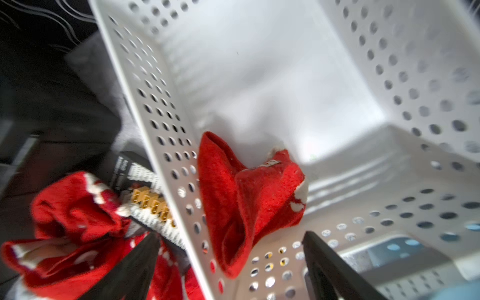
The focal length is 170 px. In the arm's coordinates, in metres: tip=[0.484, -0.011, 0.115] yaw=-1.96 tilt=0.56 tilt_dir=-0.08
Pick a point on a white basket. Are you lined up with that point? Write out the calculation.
White basket: at (325, 77)
Where the gripper would land: (239, 229)
Gap right in the image ≈ 0.082 m
Gap up in the image ≈ 0.128 m
Image right, in the arm's axes = (cos(yaw), sin(yaw)) = (cos(-1.96), sin(-1.96)) = (-0.379, -0.925)
Image up, in the arm's axes = (-sin(yaw), cos(yaw)) = (0.925, -0.379)
Move = gap right · image right + gap up · image up = 0.082 · (-0.379, -0.925) + 0.128 · (0.925, -0.379) = (0.087, -0.124) m
New position = tip + move = (0.484, -0.011) + (0.087, -0.124) = (0.571, -0.135) m
Distance to move = √(0.087² + (-0.124)²) = 0.151 m
Lined up (within 0.02 m)? 0.151 ≥ 0.02, so no
